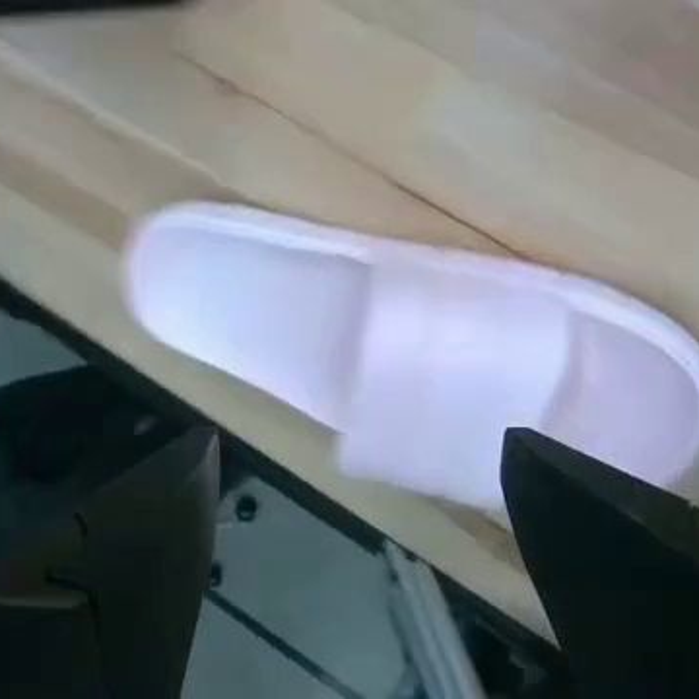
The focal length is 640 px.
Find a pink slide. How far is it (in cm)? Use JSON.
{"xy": [430, 346], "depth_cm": 26.8}
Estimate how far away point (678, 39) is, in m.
0.20
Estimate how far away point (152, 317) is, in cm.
32.8
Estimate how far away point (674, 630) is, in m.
0.06
